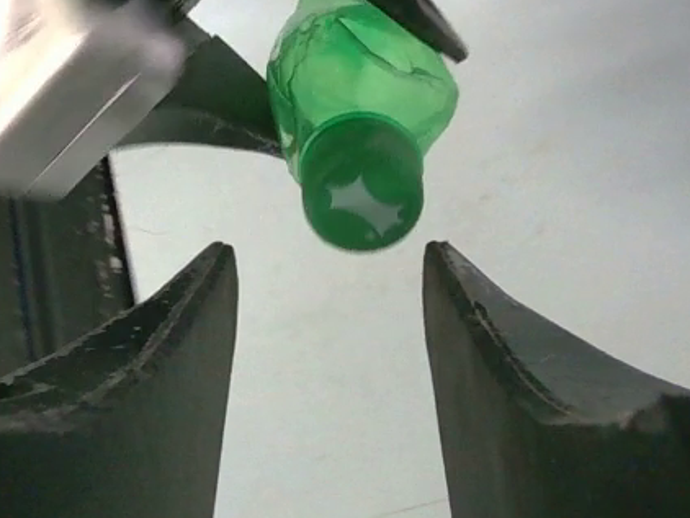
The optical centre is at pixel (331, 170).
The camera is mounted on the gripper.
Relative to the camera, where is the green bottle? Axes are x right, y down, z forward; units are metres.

0.009, -0.024, 0.198

